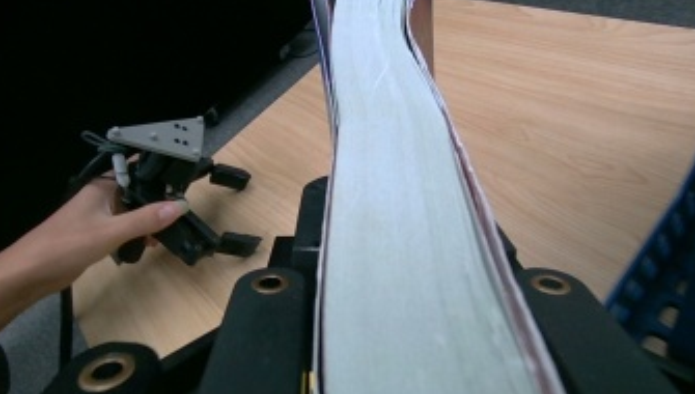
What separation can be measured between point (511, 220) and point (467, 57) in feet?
0.76

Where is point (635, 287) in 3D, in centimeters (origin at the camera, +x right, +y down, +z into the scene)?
(16.1, 5.0, 25.2)

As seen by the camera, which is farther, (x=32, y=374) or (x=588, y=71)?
(x=32, y=374)

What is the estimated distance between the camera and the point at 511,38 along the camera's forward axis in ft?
1.65

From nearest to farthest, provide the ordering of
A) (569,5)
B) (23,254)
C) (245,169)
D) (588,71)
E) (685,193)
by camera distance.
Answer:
(685,193) → (23,254) → (588,71) → (245,169) → (569,5)

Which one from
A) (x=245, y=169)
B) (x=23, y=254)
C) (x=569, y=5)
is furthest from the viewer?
(x=569, y=5)

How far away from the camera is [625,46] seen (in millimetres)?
437

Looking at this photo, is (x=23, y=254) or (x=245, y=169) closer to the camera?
(x=23, y=254)

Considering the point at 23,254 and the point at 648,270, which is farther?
the point at 23,254

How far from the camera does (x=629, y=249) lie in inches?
12.57

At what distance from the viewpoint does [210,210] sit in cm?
50.2

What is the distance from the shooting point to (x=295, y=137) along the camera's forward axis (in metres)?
0.53

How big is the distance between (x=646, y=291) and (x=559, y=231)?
0.07 meters

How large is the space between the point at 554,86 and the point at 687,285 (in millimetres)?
274

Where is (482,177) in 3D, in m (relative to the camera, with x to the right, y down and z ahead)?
(0.120, -0.018, 0.402)

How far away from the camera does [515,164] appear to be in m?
0.40

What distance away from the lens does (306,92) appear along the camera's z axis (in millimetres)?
579

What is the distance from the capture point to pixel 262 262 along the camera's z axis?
1.411 feet

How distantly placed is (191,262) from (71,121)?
114.2 centimetres

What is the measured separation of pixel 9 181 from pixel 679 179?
4.911 ft

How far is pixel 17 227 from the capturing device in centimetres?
132.6

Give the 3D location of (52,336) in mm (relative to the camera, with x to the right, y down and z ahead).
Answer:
(-894, 425, 1354)

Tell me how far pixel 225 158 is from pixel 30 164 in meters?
1.03
